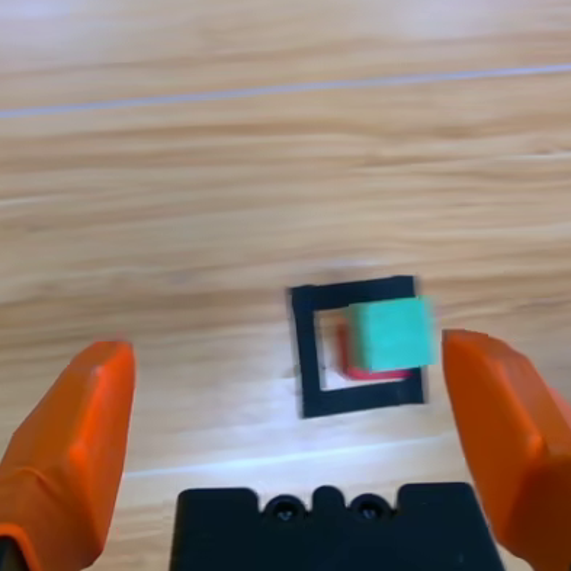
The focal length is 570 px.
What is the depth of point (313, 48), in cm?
44.0
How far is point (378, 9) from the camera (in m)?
0.44
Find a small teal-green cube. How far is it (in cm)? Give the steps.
Location: (393, 331)
Edge pixels: (352, 337), (430, 332)
Size in the image = sqrt((430 - 352)**2 + (337 - 332)**2) = 78 px
Physical size ~ 5.0 cm
Distance = focal length * physical size / size in the image = 570 * 5.0 / 78 = 36.5 cm
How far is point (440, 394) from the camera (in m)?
0.45
